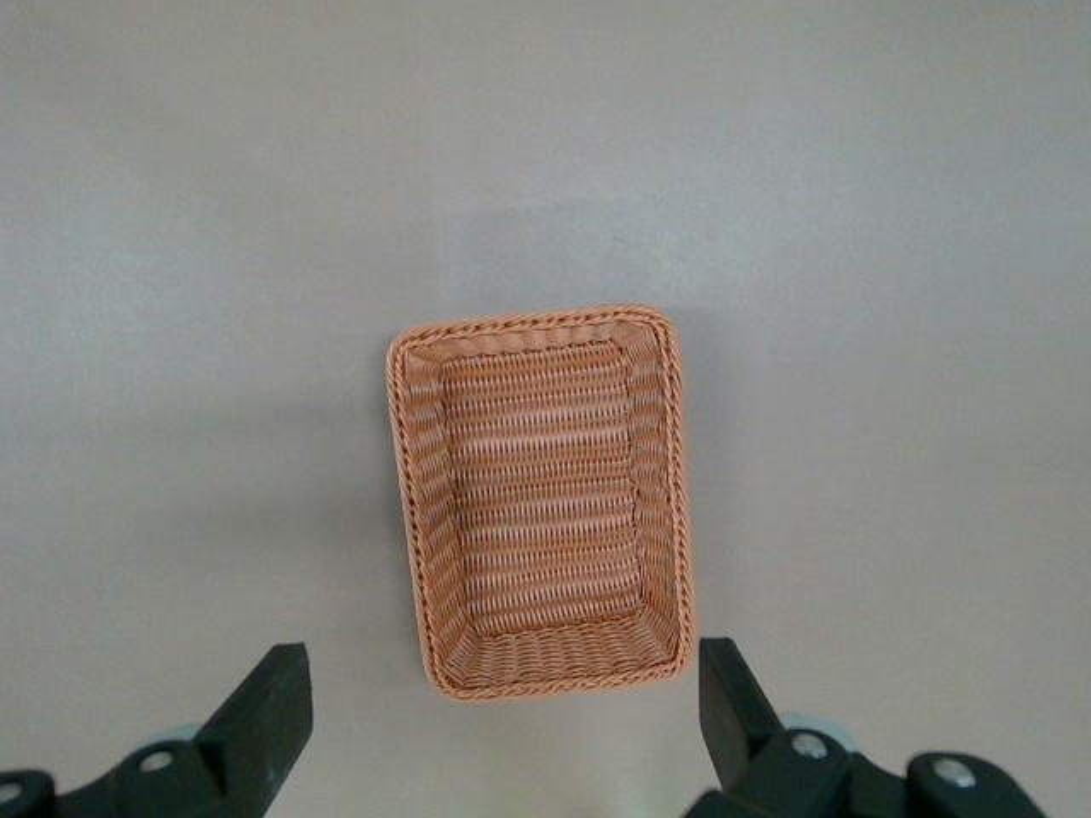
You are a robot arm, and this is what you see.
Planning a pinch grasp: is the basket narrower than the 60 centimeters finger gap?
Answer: yes
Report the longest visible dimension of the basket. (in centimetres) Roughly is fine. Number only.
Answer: 34
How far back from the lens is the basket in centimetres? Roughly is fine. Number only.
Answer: 62
